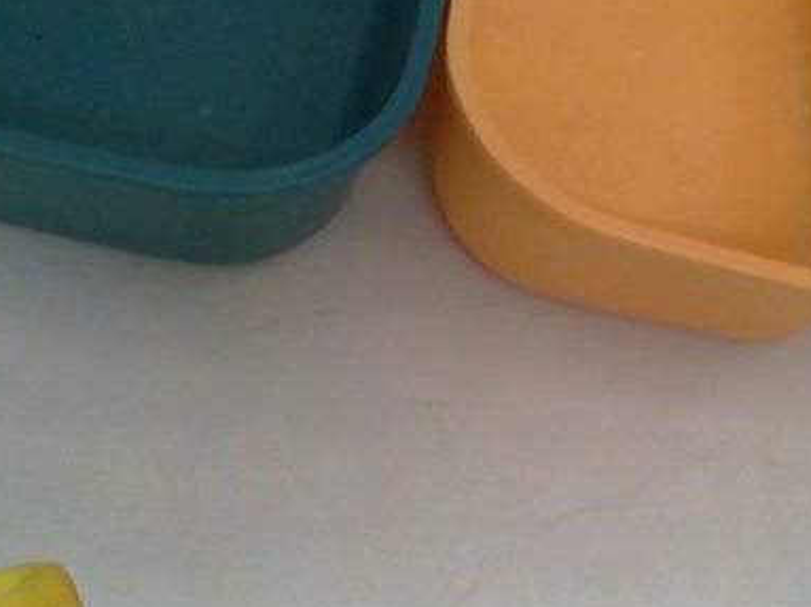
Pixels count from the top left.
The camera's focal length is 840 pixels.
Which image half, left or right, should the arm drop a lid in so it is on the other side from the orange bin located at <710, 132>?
left
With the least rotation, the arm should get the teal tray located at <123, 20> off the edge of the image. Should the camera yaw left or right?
right
